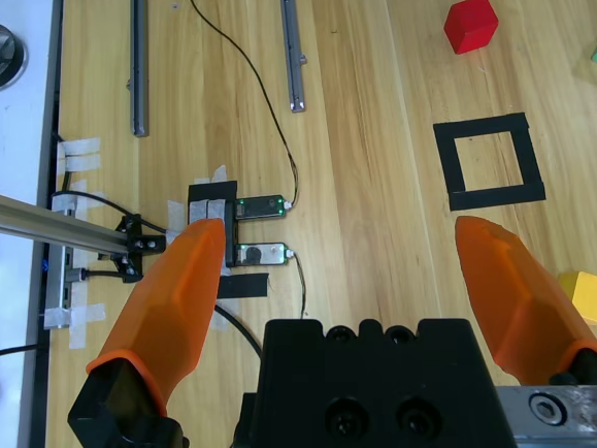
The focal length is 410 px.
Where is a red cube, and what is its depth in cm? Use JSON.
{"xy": [472, 22], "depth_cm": 43.6}
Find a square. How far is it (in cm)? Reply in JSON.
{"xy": [532, 189], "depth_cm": 43.2}
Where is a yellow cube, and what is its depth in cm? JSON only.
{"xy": [594, 293], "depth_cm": 36.6}
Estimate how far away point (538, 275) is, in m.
0.108
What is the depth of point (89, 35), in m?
0.516
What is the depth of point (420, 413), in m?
0.066
